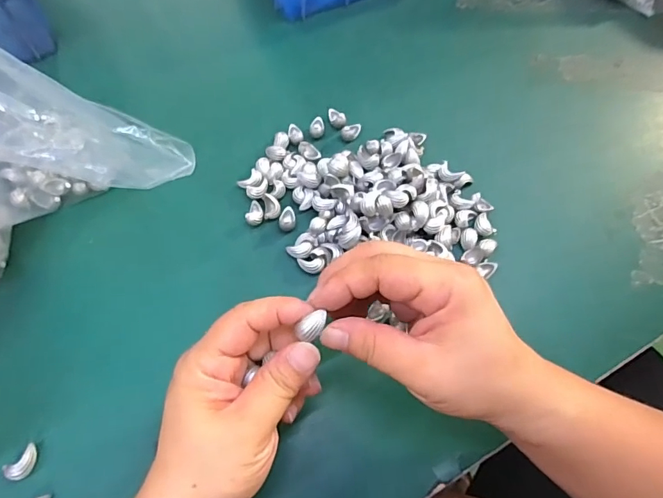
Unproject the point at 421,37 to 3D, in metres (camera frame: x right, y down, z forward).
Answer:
(0.090, -0.210, 0.445)

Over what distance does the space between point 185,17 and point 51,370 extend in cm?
34.6

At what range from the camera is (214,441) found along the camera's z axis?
0.203 meters

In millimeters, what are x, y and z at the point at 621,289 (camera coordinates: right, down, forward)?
(221, 31, 341)

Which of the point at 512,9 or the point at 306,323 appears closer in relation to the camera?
the point at 306,323

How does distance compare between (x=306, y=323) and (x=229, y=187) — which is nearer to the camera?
(x=306, y=323)

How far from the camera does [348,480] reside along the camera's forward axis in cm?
27.4

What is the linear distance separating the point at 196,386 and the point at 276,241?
150 millimetres

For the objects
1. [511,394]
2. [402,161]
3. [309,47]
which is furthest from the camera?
[309,47]

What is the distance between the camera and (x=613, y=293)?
0.341 m

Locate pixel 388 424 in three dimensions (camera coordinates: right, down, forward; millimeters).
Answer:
(36, 112, 287)

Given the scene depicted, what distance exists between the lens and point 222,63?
1.380ft

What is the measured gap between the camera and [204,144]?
382 mm

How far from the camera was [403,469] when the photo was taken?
280 mm

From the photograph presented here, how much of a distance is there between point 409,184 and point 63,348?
0.888ft

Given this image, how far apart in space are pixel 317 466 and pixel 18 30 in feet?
1.376

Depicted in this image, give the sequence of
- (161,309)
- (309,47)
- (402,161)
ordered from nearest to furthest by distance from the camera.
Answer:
(161,309) < (402,161) < (309,47)

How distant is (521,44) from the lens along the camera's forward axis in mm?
432

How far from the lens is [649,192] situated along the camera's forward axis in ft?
1.216

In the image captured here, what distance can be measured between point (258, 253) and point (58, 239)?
0.153 m

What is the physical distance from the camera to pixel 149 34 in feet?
1.425

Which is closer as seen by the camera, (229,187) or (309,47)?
(229,187)

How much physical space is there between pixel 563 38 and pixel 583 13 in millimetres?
47
